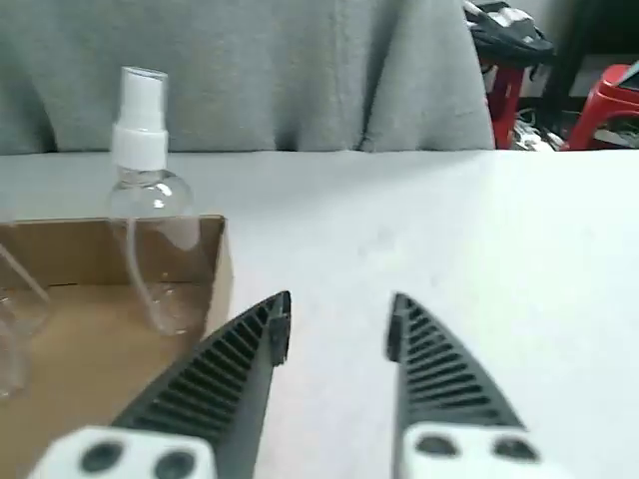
**Q: distance between pixel <319, 442> and pixel <501, 166> (centimetres)? No need to be exact. Answer in a sentence.**
The Euclidean distance from pixel <319, 442> to pixel <501, 166> measures 31 cm.

**Is pixel <501, 166> or is pixel <452, 453> the farther one from the camera? Answer in a sentence.**
Of pixel <501, 166> and pixel <452, 453>, the one farther from the camera is pixel <501, 166>.

**Give me the range from the camera to pixel <319, 442>. (Unit: centimetres) No need to be exact. Answer in a sentence.**
From where the picture was taken, pixel <319, 442> is about 22 cm away.

**Pixel <237, 96> — depth (centimetres)? No need to be exact. Answer in a sentence.**
From the look of it, pixel <237, 96> is 38 cm from the camera.

**I'd like the distance from the camera to pixel <45, 388>. (Unit: centimetres) No need to be exact. Answer in a sentence.**
The estimated depth of pixel <45, 388> from the camera is 24 cm.

**Need depth of pixel <339, 464> from the camera. (Unit: centimetres) No need to be exact. Answer in a sentence.**
Measured from the camera, pixel <339, 464> is 21 cm away.

